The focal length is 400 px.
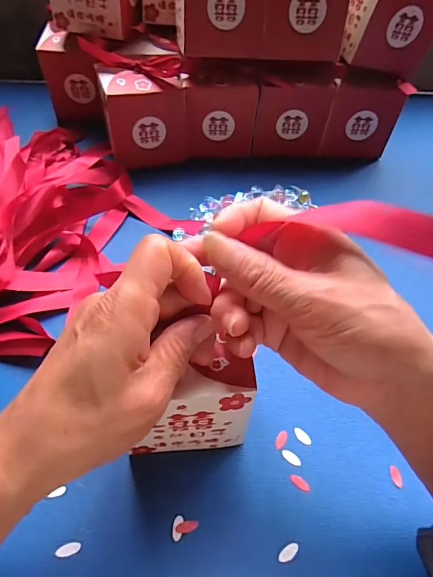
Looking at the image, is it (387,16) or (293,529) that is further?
(387,16)

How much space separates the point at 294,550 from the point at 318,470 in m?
0.051

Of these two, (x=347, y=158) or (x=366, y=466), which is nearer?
(x=366, y=466)

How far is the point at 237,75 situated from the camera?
0.422 meters

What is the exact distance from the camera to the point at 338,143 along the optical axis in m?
0.481

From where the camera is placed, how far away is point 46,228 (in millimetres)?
383

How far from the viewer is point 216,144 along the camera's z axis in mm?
468

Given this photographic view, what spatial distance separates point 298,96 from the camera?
0.439 m

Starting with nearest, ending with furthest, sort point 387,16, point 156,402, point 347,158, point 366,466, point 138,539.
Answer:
1. point 156,402
2. point 138,539
3. point 366,466
4. point 387,16
5. point 347,158

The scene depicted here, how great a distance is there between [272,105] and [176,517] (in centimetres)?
40.8

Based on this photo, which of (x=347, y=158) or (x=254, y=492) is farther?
(x=347, y=158)

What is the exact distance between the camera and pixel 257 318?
0.691ft

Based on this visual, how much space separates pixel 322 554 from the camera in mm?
232

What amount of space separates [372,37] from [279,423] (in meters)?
0.386

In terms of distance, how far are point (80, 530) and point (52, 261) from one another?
22.1 cm

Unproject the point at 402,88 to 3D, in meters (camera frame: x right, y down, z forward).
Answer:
(0.205, -0.220, 0.438)

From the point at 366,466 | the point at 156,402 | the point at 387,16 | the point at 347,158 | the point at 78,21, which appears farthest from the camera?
the point at 347,158

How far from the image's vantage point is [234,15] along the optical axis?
38.4 cm

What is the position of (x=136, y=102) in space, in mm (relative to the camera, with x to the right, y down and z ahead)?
(-82, -190, 408)

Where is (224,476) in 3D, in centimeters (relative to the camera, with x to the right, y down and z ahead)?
(0.5, 12.5, 26.3)

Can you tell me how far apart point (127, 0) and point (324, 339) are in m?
0.446

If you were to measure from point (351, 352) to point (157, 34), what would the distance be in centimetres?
46.4

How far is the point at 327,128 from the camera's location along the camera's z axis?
465 millimetres
